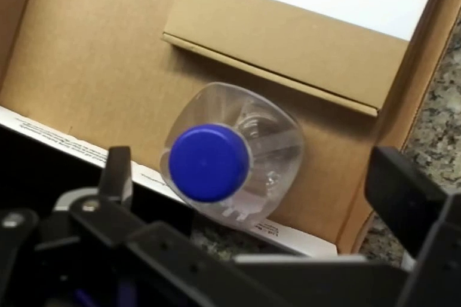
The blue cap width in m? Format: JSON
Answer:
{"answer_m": 0.030}
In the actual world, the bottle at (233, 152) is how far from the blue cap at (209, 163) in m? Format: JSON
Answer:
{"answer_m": 0.010}
